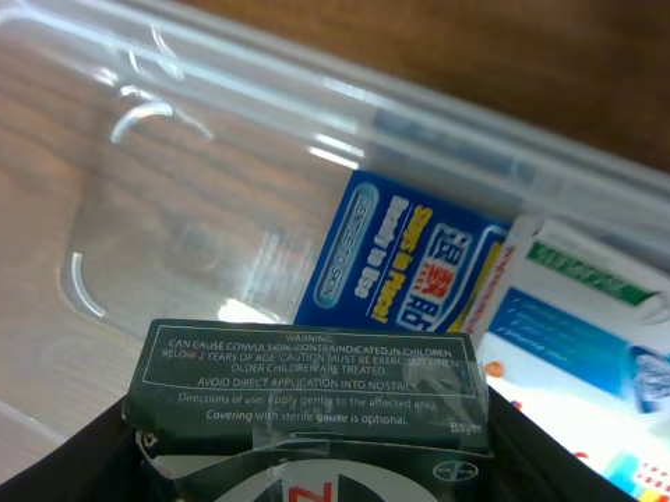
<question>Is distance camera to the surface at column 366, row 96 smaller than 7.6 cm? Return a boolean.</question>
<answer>False</answer>
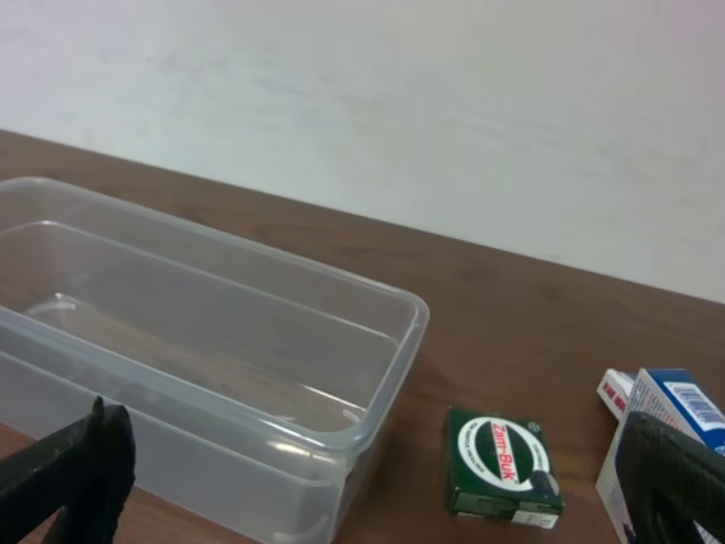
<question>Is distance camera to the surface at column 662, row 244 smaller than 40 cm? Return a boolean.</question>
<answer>False</answer>
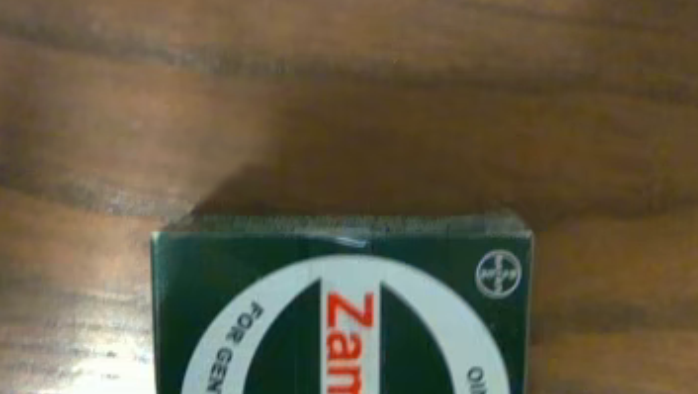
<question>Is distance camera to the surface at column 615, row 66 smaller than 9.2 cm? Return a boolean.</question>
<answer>False</answer>
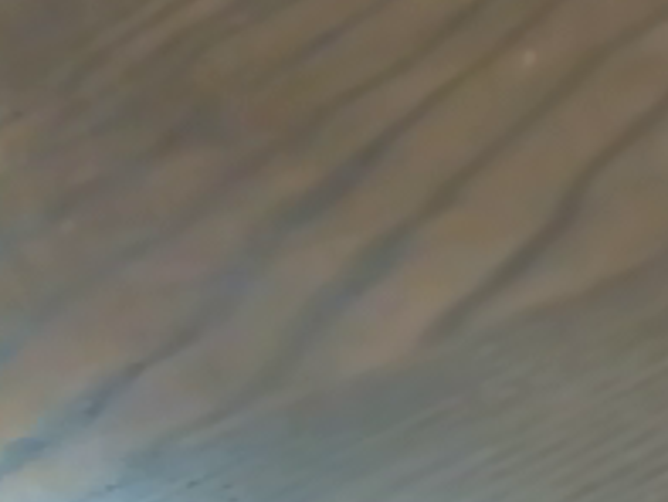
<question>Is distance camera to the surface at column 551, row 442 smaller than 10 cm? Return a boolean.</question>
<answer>False</answer>
